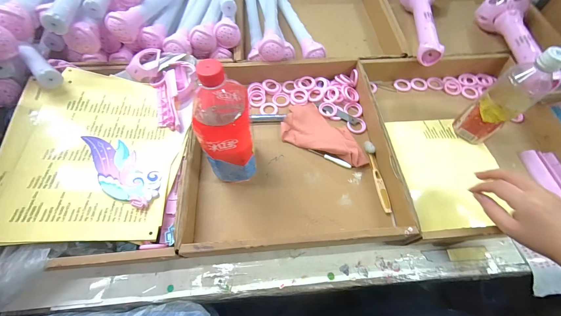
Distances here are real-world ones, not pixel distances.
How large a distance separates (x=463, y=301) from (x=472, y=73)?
80.9 centimetres

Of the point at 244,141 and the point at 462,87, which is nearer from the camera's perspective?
the point at 244,141

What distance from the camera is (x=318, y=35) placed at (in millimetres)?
662

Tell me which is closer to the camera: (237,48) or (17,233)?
(17,233)

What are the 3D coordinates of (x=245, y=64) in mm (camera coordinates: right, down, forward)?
(-76, -199, 532)

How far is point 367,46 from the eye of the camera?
624 millimetres

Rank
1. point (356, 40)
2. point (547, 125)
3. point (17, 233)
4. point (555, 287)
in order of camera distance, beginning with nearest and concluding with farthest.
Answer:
point (17, 233)
point (555, 287)
point (547, 125)
point (356, 40)

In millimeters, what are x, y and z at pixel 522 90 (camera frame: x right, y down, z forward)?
(374, -104, 384)

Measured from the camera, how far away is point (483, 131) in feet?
1.508

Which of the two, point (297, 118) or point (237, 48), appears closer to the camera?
point (297, 118)

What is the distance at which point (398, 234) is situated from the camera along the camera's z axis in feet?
1.164

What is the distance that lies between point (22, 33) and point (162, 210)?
15.98 inches

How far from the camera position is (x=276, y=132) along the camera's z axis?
49.6 cm

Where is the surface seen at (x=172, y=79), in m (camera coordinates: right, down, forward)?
(-0.208, -0.151, 0.477)

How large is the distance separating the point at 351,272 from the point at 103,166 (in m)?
0.426

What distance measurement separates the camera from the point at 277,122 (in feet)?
1.652

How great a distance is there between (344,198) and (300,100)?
0.751 feet

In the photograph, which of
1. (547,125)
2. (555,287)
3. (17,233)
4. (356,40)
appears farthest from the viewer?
(356,40)

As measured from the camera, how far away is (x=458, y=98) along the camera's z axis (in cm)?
55.0

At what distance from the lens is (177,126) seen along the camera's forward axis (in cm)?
45.2

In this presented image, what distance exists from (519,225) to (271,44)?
48.3cm

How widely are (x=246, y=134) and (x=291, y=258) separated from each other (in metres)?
0.206

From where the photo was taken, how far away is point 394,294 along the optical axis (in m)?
0.521
